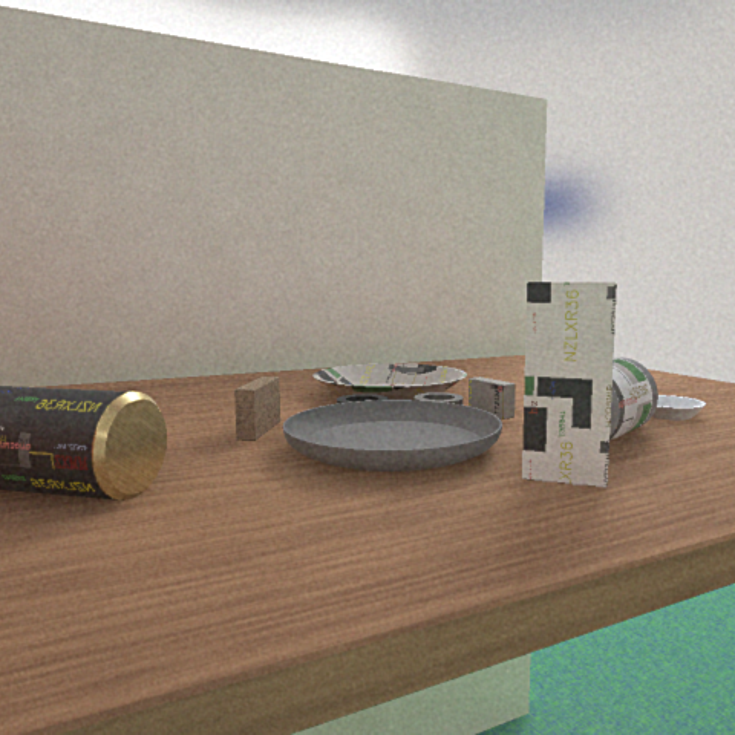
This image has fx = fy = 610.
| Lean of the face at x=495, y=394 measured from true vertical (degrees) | 0 |
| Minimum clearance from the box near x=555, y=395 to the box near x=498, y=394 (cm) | 11.9 |
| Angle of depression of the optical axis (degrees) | 8 |
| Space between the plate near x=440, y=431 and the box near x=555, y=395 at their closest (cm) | 2.3 |
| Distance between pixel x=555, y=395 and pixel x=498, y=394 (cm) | 19.5 |
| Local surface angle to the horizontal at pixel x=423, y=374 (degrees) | 36 |
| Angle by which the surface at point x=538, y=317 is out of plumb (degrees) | 0 |
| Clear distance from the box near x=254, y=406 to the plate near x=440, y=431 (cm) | 3.2 |
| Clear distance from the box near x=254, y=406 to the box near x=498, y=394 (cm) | 19.0 |
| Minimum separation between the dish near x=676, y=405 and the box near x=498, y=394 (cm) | 12.4 |
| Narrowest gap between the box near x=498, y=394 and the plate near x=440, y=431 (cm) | 5.9 |
